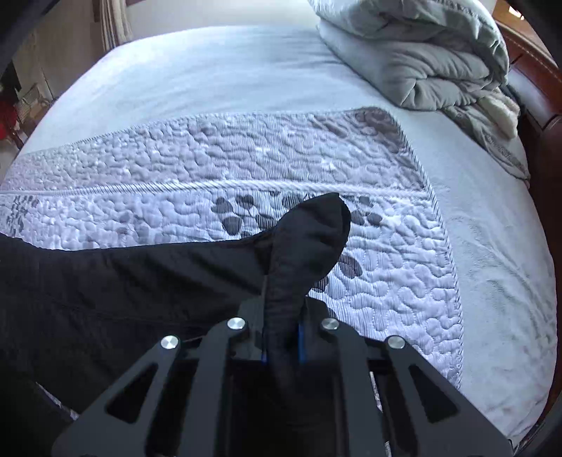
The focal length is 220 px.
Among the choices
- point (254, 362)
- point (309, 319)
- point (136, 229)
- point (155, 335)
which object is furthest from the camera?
point (136, 229)

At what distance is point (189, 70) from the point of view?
1.417 feet

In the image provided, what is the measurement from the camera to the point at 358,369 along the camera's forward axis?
0.051m

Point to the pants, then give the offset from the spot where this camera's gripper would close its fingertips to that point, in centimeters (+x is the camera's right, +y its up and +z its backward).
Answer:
(140, 281), offset (-14.6, -1.3, -5.1)

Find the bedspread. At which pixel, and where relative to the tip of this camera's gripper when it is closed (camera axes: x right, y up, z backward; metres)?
(245, 158), offset (-0.052, 0.138, -0.150)

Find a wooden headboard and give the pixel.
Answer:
(537, 105)

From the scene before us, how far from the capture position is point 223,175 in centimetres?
26.3

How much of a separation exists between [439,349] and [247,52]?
0.843m

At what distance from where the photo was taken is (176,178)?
0.258 metres

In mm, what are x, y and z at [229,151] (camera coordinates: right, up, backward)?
(-76, 116, -285)

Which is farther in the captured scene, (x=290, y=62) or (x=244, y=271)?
(x=290, y=62)

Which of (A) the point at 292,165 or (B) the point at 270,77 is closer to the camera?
(A) the point at 292,165

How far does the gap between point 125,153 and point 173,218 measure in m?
0.192

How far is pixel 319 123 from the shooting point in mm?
323

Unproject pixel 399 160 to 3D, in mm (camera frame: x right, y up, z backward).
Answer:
(185, 114, -293)

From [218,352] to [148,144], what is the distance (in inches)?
14.18

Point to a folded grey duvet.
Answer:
[421, 52]

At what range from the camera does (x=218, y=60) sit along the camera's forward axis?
46.9cm

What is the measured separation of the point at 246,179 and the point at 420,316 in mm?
263

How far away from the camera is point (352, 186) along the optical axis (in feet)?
0.869

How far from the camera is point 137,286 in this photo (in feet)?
0.587
